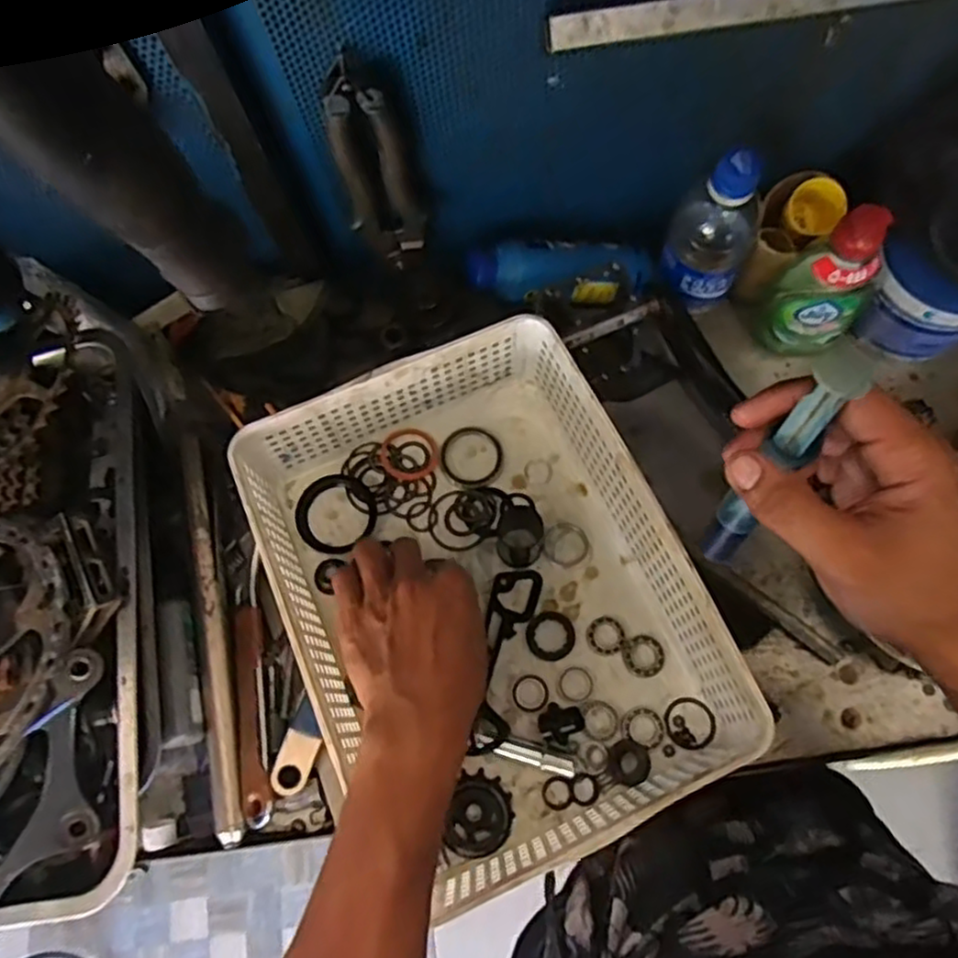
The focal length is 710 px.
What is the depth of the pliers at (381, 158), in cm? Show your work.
Edges: (338, 53), (402, 269)
Actual size across the view ≈ 15.1 cm
Size in pixels = √((402 − 338)² + (269 − 53)²) = 225 px
Distance = focal length × actual size / size in pixels = 710 × 15.1 / 225 = 47.6 cm
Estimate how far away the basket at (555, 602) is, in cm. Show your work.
Edges: (372, 371), (607, 845)
Actual size across the view ≈ 36.3 cm
Size in pixels = √((607 − 372)² + (845 − 371)²) = 529 px
Distance = focal length × actual size / size in pixels = 710 × 36.3 / 529 = 48.7 cm
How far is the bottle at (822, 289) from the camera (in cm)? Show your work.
Edges: (884, 206), (778, 354)
Actual size across the view ≈ 13.6 cm
Size in pixels = √((884 − 778)² + (354 − 206)²) = 182 px
Distance = focal length × actual size / size in pixels = 710 × 13.6 / 182 = 53.1 cm
